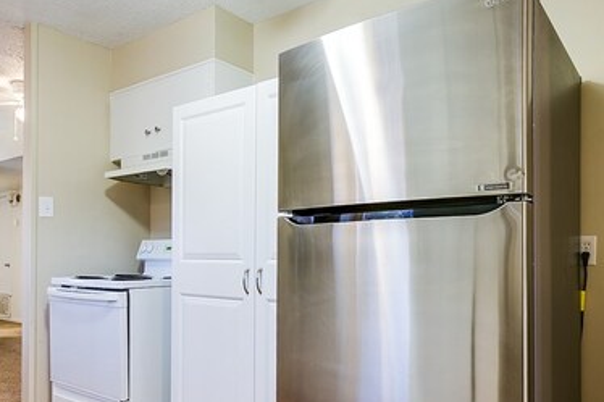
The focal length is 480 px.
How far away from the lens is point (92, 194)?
11.3 ft

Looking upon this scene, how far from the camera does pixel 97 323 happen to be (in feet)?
8.64

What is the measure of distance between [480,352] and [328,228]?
58cm

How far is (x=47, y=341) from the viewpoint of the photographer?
10.2 ft

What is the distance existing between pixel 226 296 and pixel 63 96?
1.99 metres

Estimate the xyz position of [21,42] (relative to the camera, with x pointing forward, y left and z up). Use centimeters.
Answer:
(364, 187, 105)

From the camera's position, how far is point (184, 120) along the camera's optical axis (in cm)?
251

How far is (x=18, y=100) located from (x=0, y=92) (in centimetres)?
23

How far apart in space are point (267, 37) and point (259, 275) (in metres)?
1.70

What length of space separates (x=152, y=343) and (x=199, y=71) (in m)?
1.59

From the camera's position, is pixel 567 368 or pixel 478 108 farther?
pixel 567 368

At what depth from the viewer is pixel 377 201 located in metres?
1.34

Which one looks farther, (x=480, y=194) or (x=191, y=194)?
(x=191, y=194)

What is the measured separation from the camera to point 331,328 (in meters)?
1.42

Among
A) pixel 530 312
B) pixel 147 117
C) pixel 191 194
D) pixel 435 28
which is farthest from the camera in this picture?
pixel 147 117

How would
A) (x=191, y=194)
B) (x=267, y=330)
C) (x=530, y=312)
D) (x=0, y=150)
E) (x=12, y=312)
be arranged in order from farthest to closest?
(x=12, y=312)
(x=0, y=150)
(x=191, y=194)
(x=267, y=330)
(x=530, y=312)

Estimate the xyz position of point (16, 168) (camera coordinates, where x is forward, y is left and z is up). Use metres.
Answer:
(6.50, 3.50, 0.36)

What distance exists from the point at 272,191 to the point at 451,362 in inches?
44.5

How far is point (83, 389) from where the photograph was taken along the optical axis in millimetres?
2724

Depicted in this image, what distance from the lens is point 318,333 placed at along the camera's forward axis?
1.46m

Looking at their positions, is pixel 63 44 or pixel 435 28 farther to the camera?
pixel 63 44

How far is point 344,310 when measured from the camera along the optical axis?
1.39 meters

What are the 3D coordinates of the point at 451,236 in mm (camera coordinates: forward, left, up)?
(1192, -390, -93)
